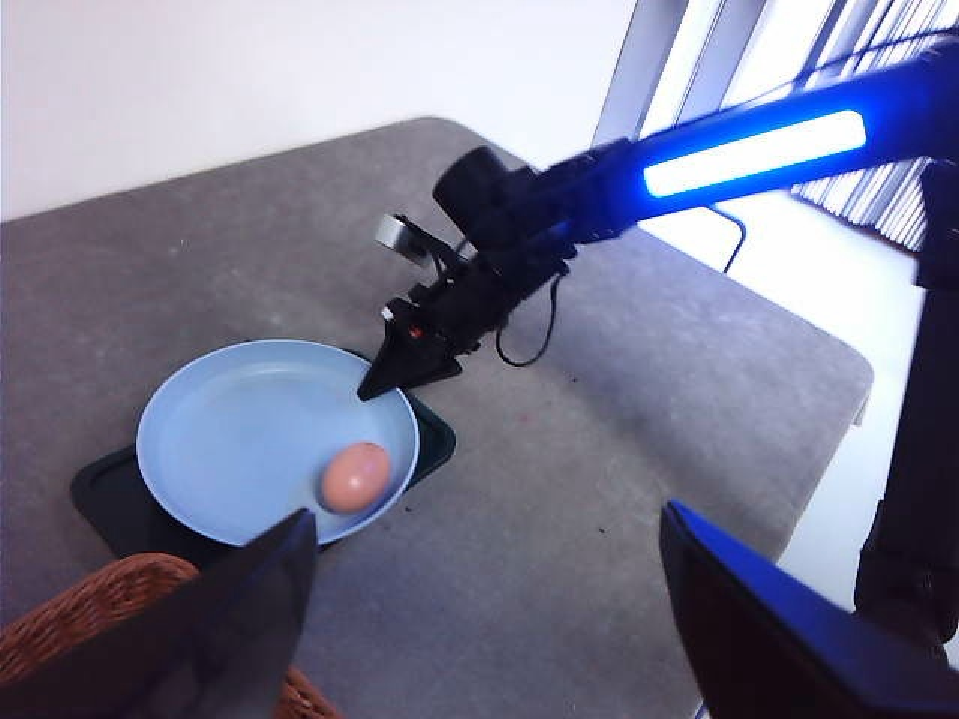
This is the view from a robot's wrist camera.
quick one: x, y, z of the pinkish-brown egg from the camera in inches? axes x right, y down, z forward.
(-4.3, 3.5, 20.6)
